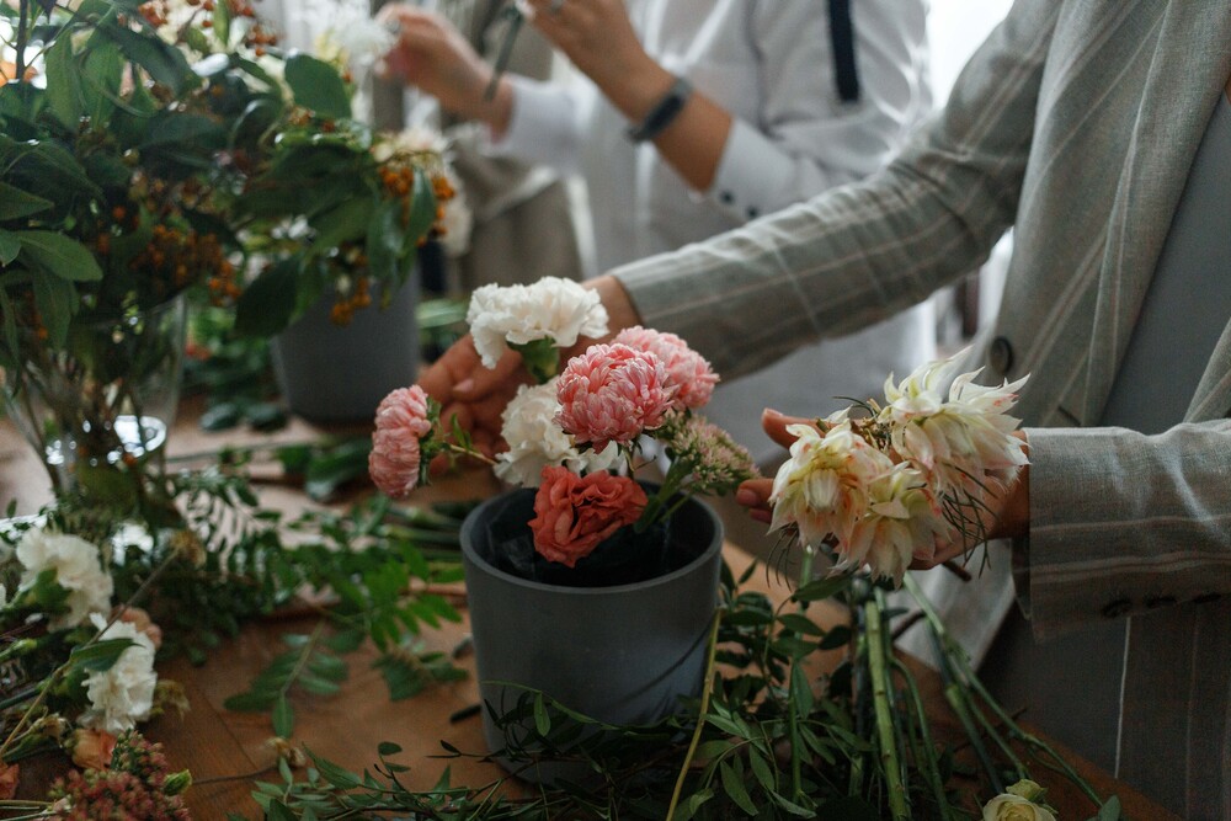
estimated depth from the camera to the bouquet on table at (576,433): 66.4 centimetres.
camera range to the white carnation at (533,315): 74.0 centimetres.
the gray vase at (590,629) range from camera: 71.7 centimetres.
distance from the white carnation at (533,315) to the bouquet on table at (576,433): 10.2 centimetres.
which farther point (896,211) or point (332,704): Point (896,211).
